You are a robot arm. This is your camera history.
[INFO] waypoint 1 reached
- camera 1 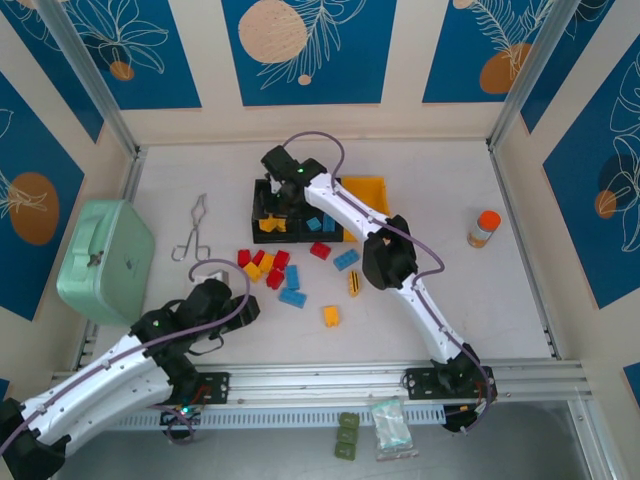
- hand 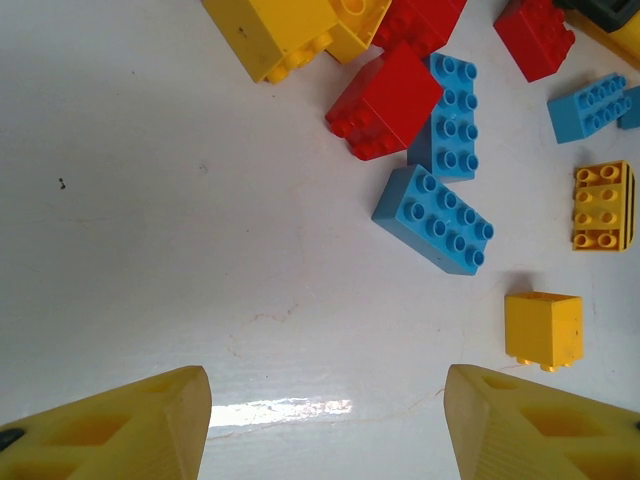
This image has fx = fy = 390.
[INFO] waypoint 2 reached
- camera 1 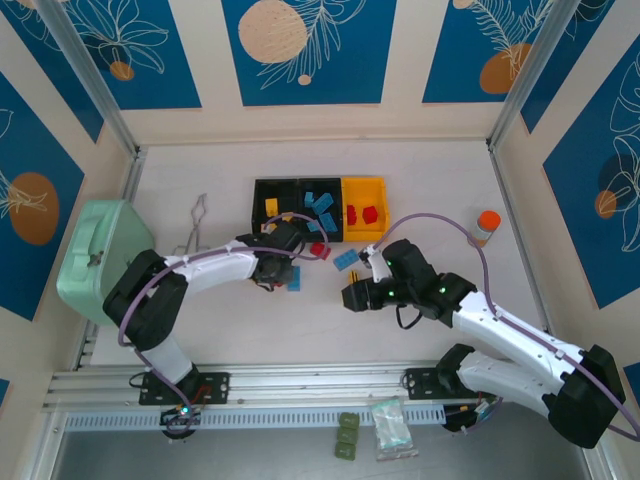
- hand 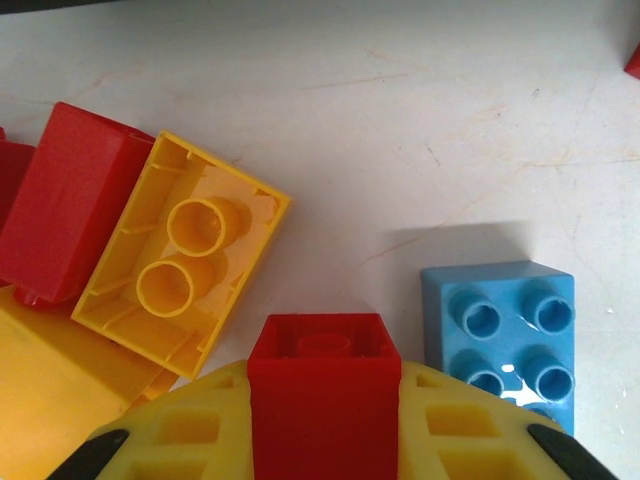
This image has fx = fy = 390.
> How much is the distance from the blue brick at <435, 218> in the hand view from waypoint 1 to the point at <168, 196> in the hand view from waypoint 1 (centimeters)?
12.5
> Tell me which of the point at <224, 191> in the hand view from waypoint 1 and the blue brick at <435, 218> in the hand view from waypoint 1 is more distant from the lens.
blue brick at <435, 218> in the hand view from waypoint 1
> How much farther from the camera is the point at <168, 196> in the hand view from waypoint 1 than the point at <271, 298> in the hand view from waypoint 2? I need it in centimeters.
4.4
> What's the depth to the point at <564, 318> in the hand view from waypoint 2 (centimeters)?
8.9
